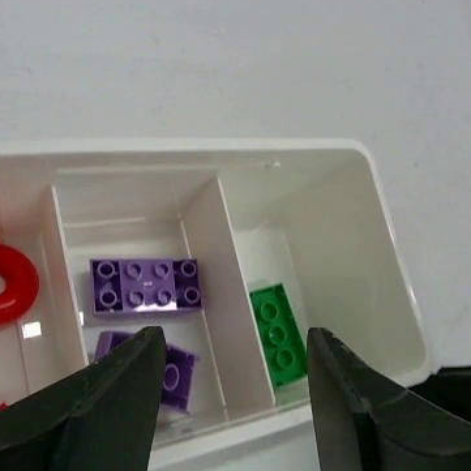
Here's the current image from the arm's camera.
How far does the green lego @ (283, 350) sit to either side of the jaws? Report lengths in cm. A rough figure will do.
right: 2
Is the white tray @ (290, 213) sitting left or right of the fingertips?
right
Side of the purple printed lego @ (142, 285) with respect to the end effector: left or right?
left
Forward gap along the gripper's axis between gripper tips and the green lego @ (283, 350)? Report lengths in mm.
90
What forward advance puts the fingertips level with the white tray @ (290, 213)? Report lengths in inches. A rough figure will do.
7
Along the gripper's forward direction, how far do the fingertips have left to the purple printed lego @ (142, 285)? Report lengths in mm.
97
